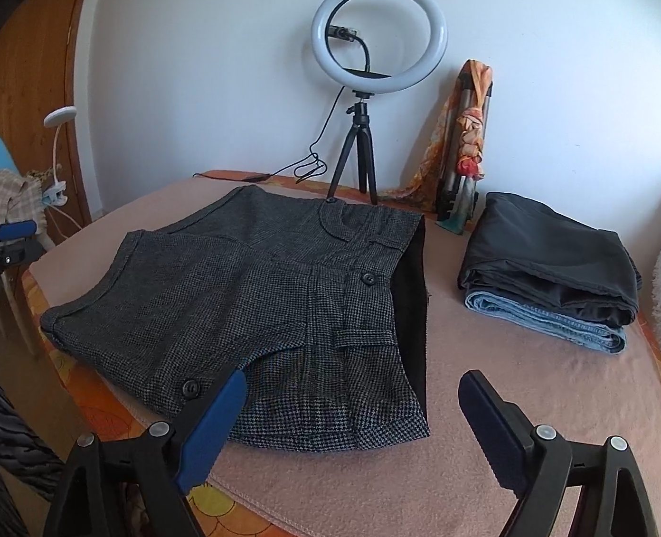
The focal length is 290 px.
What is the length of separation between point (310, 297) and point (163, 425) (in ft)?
0.741

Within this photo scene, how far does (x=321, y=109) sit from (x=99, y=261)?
545 millimetres

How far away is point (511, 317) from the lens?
297mm

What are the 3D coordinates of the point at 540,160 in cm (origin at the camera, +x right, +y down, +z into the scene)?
(40.2, -22.1, 43.5)

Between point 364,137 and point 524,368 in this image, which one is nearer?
point 524,368

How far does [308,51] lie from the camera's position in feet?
1.747

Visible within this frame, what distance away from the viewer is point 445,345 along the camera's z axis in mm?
271

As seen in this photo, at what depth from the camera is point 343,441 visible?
0.168m

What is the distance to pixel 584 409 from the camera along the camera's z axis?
189 mm

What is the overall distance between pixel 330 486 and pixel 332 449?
0.094 feet

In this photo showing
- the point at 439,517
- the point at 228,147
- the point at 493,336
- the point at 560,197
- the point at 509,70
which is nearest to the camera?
the point at 439,517

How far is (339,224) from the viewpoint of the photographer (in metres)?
0.447

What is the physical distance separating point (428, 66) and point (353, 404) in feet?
1.636

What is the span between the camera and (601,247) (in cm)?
27.2

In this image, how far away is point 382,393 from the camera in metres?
0.195

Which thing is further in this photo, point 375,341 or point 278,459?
point 375,341

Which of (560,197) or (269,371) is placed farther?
(560,197)

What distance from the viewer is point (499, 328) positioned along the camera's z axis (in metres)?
0.292

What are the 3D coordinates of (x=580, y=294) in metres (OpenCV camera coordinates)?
(0.272, 0.023, 0.232)

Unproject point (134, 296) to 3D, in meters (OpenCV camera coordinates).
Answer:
(-0.229, 0.028, 0.285)

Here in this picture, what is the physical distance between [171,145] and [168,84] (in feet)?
0.752

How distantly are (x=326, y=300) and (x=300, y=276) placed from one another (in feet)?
0.142

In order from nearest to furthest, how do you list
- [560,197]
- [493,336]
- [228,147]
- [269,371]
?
[269,371], [493,336], [560,197], [228,147]
